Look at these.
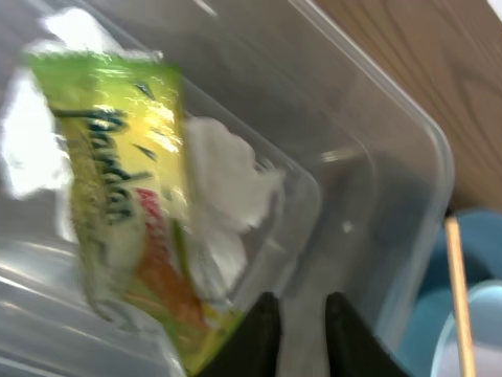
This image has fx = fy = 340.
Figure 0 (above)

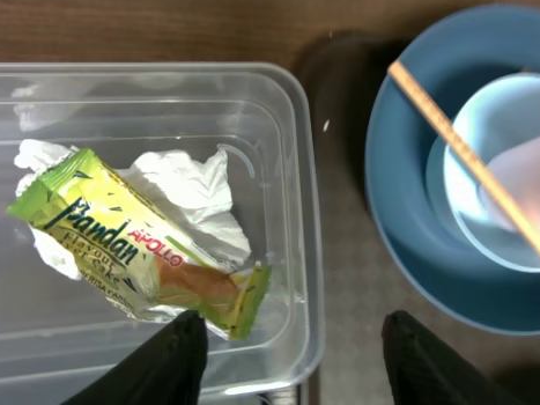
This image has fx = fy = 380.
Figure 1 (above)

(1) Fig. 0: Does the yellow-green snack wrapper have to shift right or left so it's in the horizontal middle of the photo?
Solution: right
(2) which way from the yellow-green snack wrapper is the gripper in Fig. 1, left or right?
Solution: right
